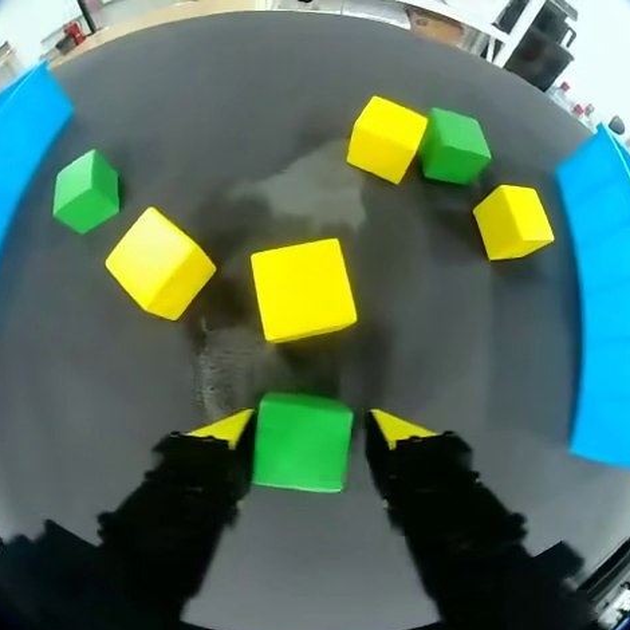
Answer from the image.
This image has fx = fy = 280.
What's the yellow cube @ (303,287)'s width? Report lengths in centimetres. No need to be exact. Maybe 3 centimetres.
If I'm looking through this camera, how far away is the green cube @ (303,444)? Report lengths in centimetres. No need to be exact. That's 9 centimetres.
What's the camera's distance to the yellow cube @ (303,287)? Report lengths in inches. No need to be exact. That's 3 inches.
